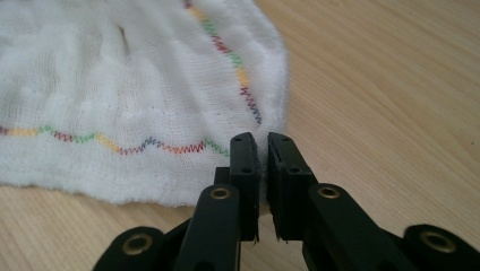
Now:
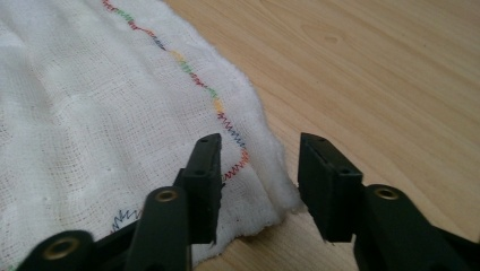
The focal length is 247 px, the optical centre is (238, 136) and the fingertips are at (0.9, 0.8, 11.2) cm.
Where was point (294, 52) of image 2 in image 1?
[305, 10]
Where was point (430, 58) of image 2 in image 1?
[414, 22]
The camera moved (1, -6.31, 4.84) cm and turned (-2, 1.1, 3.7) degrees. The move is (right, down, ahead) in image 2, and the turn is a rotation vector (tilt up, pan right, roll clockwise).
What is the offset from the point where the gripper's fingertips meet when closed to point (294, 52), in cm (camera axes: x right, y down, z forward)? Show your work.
In image 1: (305, 10)
Lens distortion: small
Corrected for the turn = (305, 10) rotated by (2, -1.1, -3.7) degrees = (293, -4)
Shift in y = -4 - 52 = -56 px
Pixels from centre = -4 - 136 = -140 px
Depth = (focal length × move down - pixels from centre × move ahead) / shift = (247 × (-6.31) - (-140) × 4.84) / (-56) = (-1558.57 - (-677.6)) / (-56) = -880.97 / (-56) = 15.7 cm
Right of the camera = (x - centre x) × depth / focal length = (294 - 238) × 15.7 / 247 = 3.6 cm
Down from the camera = (y - centre y) × depth / focal length = (52 - 136) × 15.7 / 247 = -5.3 cm
From the fingertips = (right, down, depth) - fingertips = (3.6, -5.3, 15.7) - (0.9, 0.8, 11.2) = (2.7, -6.1, 4.5) cm
Between the fingers? no
